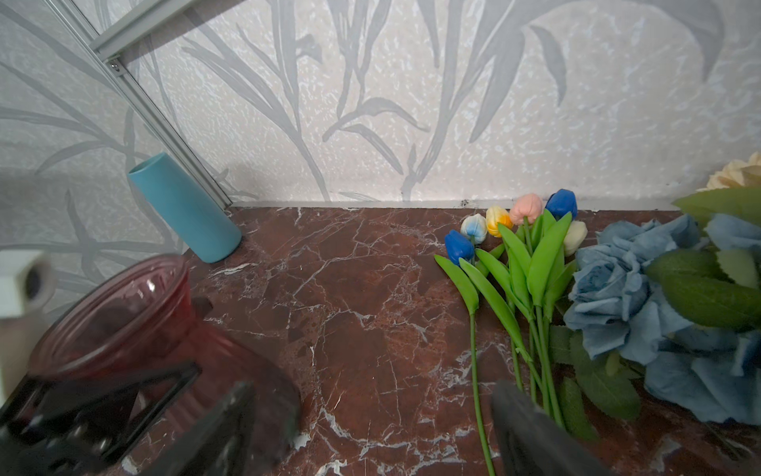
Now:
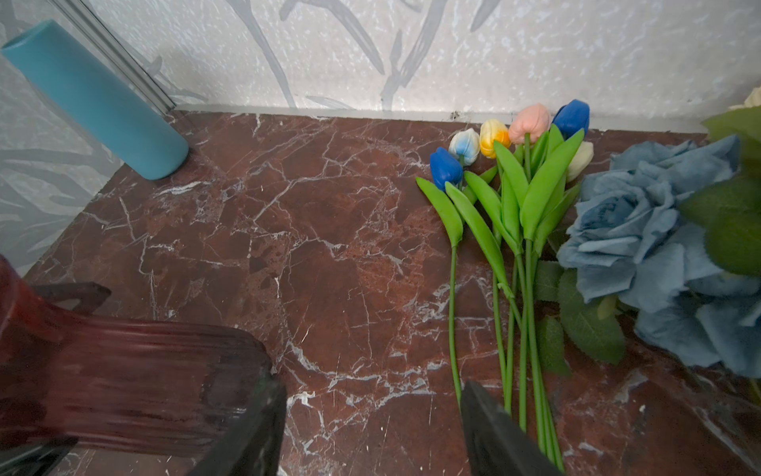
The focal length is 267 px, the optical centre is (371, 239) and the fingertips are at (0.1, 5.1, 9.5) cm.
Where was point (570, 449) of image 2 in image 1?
out of view
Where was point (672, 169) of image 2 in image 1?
[636, 242]
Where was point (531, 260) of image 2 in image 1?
[543, 325]
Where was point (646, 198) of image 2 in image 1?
[619, 265]
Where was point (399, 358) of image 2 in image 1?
[427, 425]
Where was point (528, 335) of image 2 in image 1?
[549, 397]
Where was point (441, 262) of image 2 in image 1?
[462, 330]
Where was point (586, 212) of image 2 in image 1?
[580, 279]
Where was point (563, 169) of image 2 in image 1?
[558, 244]
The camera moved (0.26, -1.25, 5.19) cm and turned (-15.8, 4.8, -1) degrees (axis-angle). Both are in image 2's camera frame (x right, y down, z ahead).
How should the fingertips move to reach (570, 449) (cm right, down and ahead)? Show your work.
Match in image 1: out of view, so can't triangulate
Depth ≈ 20.1 cm
Right of the camera ≈ 15.0 cm
Down from the camera ≈ 14.8 cm
From the fingertips = (right, down, depth) − fingertips = (15.0, 14.8, 20.1) − (0.1, 5.1, 9.5) = (14.9, 9.7, 10.6) cm
Is that point where the fingertips would close? no
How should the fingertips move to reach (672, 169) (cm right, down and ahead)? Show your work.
Match in image 1: (636, 242)
Lens distortion: small
Corrected for the turn = (636, 242) rotated by (15.8, -4.8, 1) degrees = (603, 174)
Parallax in x = 603 − 672 = -69 px
Pixels from centre = 603 − 371 = 232 px
Depth = (focal length × move right − pixels from centre × move ahead) ÷ parallax = (267 × 0.26 − 232 × 5.19) ÷ (-69) = (69.42 − 1204.08) ÷ (-69) = -1134.66 ÷ (-69) = 16.4 cm
Right of the camera ≈ 18.5 cm
Down from the camera ≈ -4.0 cm
From the fingertips = (right, down, depth) − fingertips = (18.5, -4.0, 16.4) − (0.1, 5.1, 9.5) = (18.4, -9.1, 6.9) cm
Is that point where the fingertips would close? no
